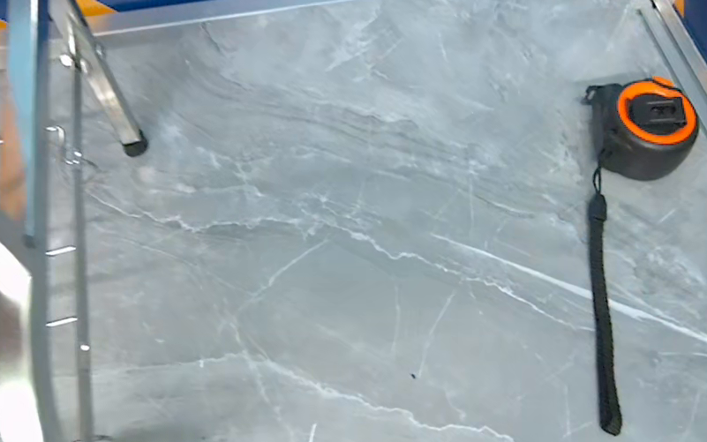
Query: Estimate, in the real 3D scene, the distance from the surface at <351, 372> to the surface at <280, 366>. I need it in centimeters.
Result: 4 centimeters.
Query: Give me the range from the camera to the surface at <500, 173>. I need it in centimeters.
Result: 38 centimeters.
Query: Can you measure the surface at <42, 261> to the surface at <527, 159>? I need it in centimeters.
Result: 29 centimeters.
